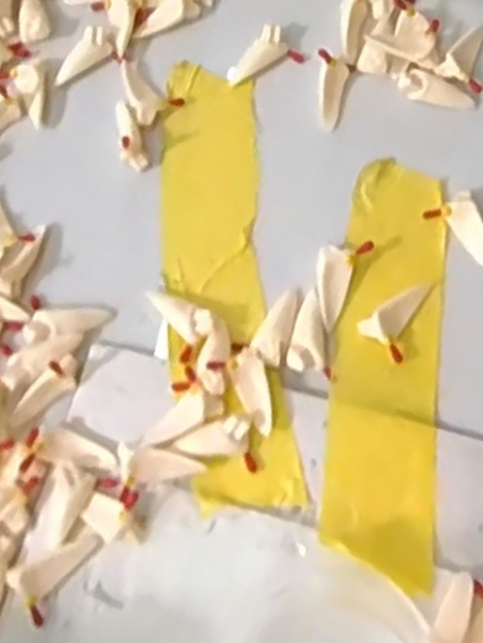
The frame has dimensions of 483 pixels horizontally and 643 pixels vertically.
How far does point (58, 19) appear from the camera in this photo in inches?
7.78

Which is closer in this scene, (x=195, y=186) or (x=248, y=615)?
(x=248, y=615)

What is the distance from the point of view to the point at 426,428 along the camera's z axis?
16.6 cm

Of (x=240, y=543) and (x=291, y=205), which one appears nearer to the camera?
(x=240, y=543)

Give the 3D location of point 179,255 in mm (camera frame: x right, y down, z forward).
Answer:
(-13, -14, 181)

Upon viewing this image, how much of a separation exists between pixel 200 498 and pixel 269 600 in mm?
21

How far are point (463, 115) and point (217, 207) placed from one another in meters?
0.056

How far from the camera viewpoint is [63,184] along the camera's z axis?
18.7 centimetres

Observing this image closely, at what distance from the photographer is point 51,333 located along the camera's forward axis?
0.175m

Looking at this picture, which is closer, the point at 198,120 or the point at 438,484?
the point at 438,484

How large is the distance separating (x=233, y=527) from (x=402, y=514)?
3.0cm

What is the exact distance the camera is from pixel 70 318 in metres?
0.176

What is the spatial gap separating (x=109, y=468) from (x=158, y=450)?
0.034 feet

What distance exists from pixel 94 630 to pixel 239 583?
0.086 feet

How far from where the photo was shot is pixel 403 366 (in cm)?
17.0

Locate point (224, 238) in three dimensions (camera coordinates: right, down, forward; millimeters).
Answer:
(-3, -17, 180)

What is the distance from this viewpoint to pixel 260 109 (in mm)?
187

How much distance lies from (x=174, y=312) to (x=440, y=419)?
54 mm

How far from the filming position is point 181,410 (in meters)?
0.167

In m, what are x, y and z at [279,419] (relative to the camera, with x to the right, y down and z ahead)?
(0.007, 0.018, 0.168)

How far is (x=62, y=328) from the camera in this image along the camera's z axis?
6.90 inches
